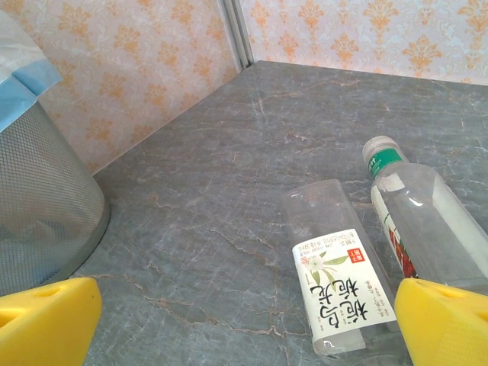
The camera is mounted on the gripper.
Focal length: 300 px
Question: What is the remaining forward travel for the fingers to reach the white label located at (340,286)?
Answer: 10.1 cm

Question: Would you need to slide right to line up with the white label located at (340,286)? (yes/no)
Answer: Yes

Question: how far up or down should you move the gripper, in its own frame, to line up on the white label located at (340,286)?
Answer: 10.1 cm down

